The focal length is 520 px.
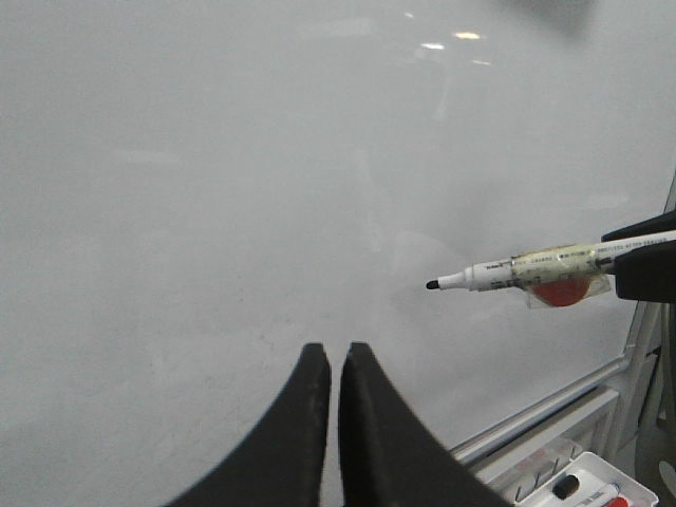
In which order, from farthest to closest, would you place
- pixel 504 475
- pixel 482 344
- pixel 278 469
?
pixel 504 475
pixel 482 344
pixel 278 469

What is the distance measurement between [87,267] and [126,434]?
0.073 m

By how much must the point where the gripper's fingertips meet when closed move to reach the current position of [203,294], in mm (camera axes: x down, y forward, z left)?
(-7, 100, 56)

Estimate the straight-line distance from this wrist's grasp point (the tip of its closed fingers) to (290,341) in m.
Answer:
0.141

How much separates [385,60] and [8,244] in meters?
0.175

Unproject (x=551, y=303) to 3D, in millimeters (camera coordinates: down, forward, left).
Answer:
(36, 268, -109)

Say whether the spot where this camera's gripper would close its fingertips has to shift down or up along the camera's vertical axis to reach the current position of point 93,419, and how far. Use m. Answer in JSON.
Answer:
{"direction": "down", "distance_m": 0.038}

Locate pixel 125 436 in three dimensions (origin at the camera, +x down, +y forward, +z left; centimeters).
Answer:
(8.1, 20.9, 8.5)

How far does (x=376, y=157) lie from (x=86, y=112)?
0.447 ft

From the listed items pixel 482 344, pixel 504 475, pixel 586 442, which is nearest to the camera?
pixel 482 344

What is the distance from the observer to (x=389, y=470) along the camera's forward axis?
0.069m

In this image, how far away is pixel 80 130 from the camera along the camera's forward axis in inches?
6.81

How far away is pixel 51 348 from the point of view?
0.600 ft

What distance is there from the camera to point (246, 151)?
0.214m

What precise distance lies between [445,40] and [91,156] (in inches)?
7.34

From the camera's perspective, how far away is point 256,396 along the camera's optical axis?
0.816ft

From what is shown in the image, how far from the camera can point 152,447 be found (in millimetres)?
218

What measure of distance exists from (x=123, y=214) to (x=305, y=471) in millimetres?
146

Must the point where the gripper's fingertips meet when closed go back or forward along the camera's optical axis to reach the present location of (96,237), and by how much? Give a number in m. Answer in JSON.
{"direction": "forward", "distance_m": 0.068}

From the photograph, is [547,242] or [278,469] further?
[547,242]

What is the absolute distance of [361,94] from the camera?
24.7cm

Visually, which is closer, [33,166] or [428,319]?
[33,166]

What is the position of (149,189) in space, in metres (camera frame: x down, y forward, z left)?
(-0.016, 0.192, 0.069)

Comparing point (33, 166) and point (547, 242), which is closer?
point (33, 166)

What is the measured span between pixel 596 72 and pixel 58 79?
0.370 metres

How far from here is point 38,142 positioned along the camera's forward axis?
16.6 cm

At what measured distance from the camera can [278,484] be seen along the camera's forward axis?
2.54 inches
